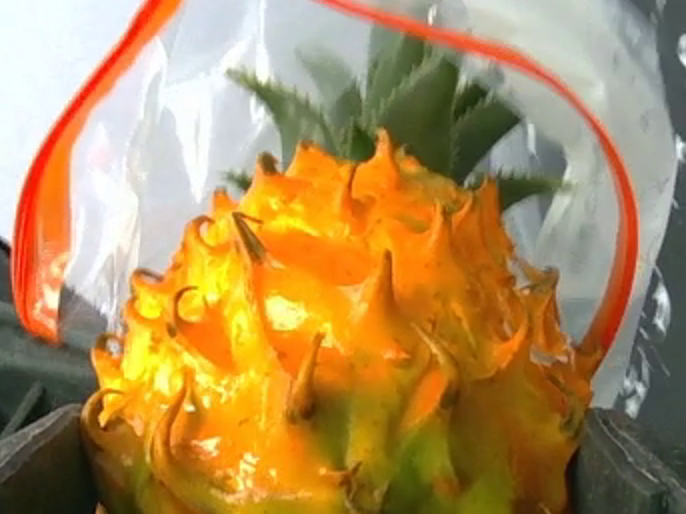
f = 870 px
The pineapple seen at (337, 377) and the surface at (171, 277): how much farther off is the second one, in metres? Format: JSON
=> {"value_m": 0.021}
Which one is more distant from the lens: the surface at (153, 507) or the surface at (299, 203)? Format: JSON
=> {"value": "surface at (299, 203)"}
Depth estimate for the surface at (129, 359), please. (in metres) Format: JSON
=> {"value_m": 0.139}
How much distance lies between the surface at (299, 203) and the pineapple seen at (337, 377), point to point, in metres? Format: JSON
=> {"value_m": 0.036}
Quick one: depth of the surface at (403, 227), in metres? Format: JSON
=> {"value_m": 0.136}
